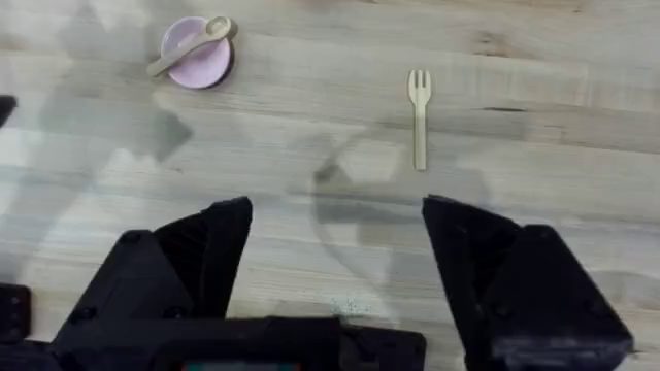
Q1. How far back from the lens is the spot at pixel <486, 105>? Measure in cm.
A1. About 43.1 centimetres

Q2. The spot at pixel <60, 133> — depth? Measure in cm.
A2. About 45.2 centimetres

Q3. Where in the image can you see the fork?
A3. <420, 115>

